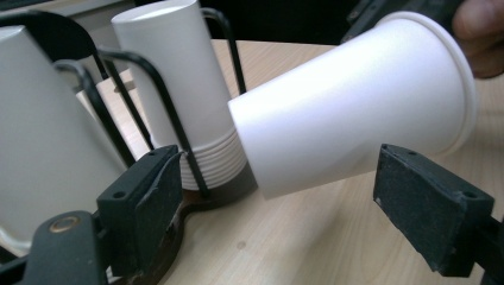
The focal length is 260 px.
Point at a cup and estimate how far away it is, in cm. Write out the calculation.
Position in the image: (384, 92)
Endpoints: (243, 146), (468, 66)
Span in pixels = √((468 - 243)² + (146 - 66)²) = 239 px
Actual span ≈ 9.3 cm
Depth = focal length × actual span / span in pixels = 260 × 9.3 / 239 = 10.1 cm
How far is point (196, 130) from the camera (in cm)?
18.3
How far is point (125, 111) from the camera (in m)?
0.383
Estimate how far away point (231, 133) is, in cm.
20.2
